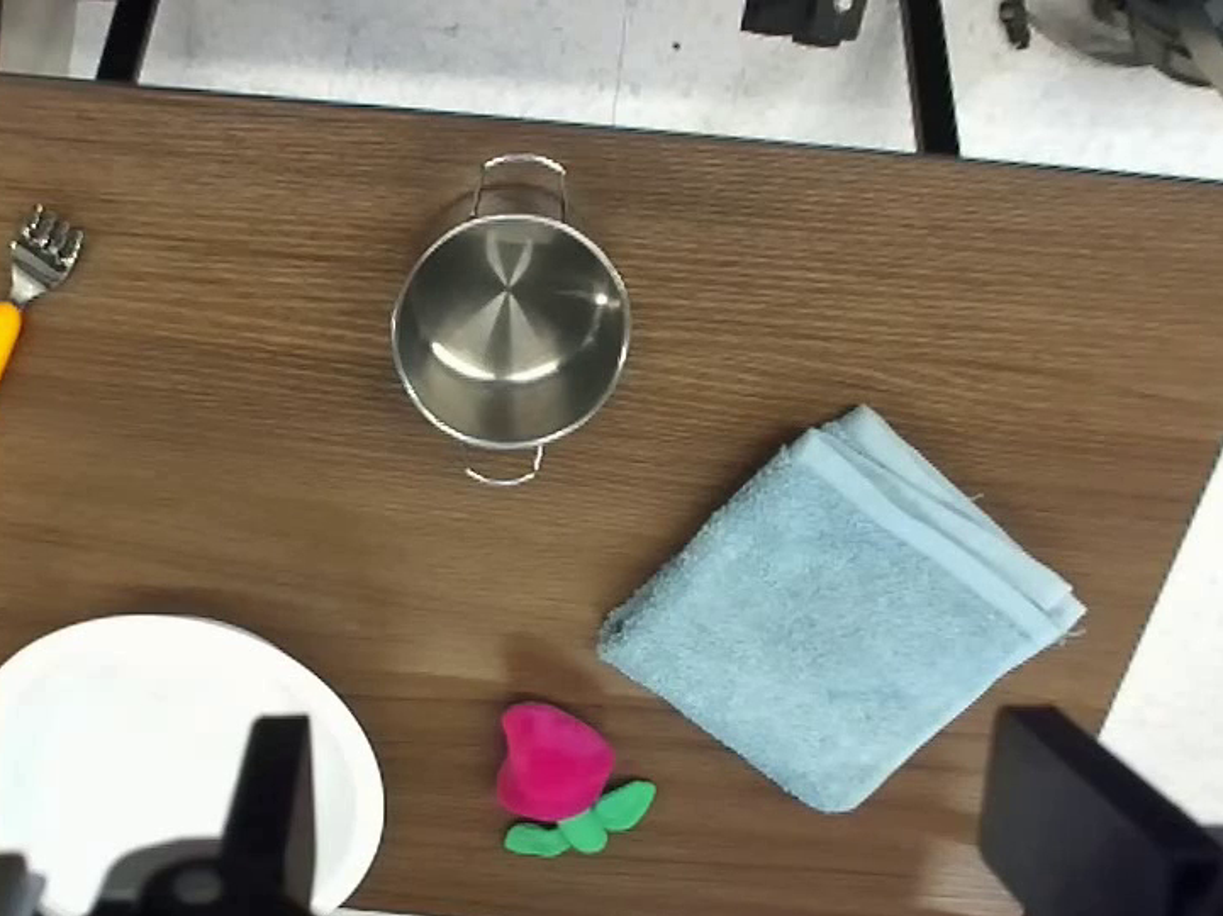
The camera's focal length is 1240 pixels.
The white bowl sits 66.1 cm from the camera.
From the image, the width of the metal pot is estimated at 10.0 cm.
distance from the metal pot at pixel x=511, y=329 to the white bowl at pixel x=116, y=728 is roughly 29.9 cm
Of the tulip plush toy and the metal pot, the one with the larger depth is the tulip plush toy.
The folded blue towel has a width of 16.6 cm.
